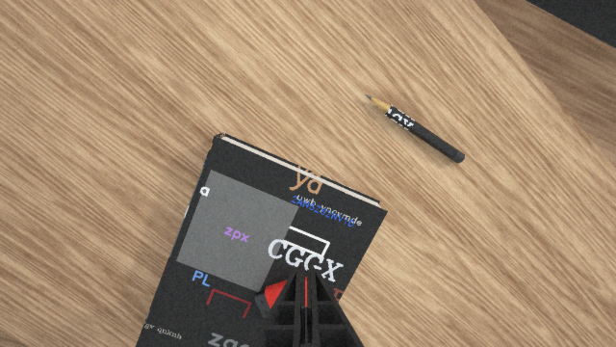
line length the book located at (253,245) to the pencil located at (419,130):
14.2 cm
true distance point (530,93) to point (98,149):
31.4 cm
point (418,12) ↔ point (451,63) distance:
4.1 cm
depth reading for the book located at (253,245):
20.9 cm
